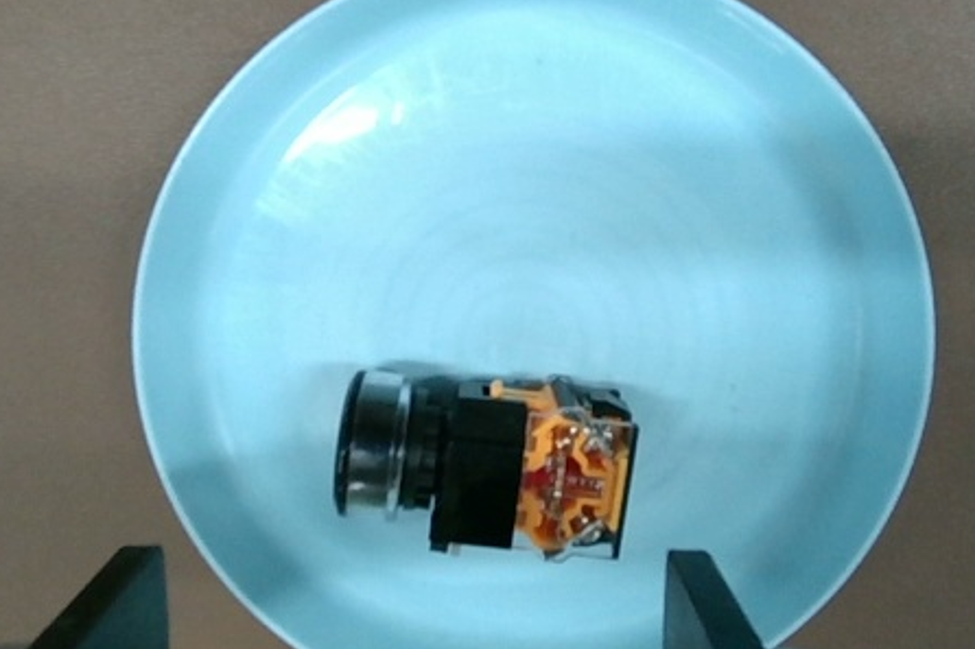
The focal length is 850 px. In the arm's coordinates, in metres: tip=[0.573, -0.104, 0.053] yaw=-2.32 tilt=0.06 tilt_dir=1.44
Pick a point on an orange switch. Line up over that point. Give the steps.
Orange switch: pixel (495, 468)
Spot straight below the gripper: (428, 537)
Error right in the picture ~ 0.015 m
Error up in the picture ~ 0.015 m
Picture right, in the arm's axes = (cos(yaw), sin(yaw)) = (cos(-2.32), sin(-2.32)) = (-0.681, -0.732)
Picture up, in the arm's axes = (-sin(yaw), cos(yaw)) = (0.732, -0.681)
Move = error right * picture right + error up * picture up = 0.015 * (-0.681, -0.732) + 0.015 * (0.732, -0.681) = (0.001, -0.021) m
Target = tip + move = (0.573, -0.104) + (0.001, -0.021) = (0.574, -0.125) m
Distance to move = sqrt(0.001**2 + (-0.021)**2) = 0.021 m
Already lined up (within 0.02 m)? 0.021 >= 0.02, so no
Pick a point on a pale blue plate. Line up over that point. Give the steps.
Pale blue plate: pixel (527, 27)
Spot straight below the gripper: (428, 537)
Error right in the picture ~ 0.023 m
Error up in the picture ~ 0.114 m
Picture right, in the arm's axes = (cos(yaw), sin(yaw)) = (cos(-2.32), sin(-2.32)) = (-0.681, -0.732)
Picture up, in the arm's axes = (-sin(yaw), cos(yaw)) = (0.732, -0.681)
Move = error right * picture right + error up * picture up = 0.023 * (-0.681, -0.732) + 0.114 * (0.732, -0.681) = (0.068, -0.094) m
Target = tip + move = (0.573, -0.104) + (0.068, -0.094) = (0.641, -0.198) m
Distance to move = sqrt(0.068**2 + (-0.094)**2) = 0.116 m
Already lined up (within 0.02 m)? 0.116 >= 0.02, so no
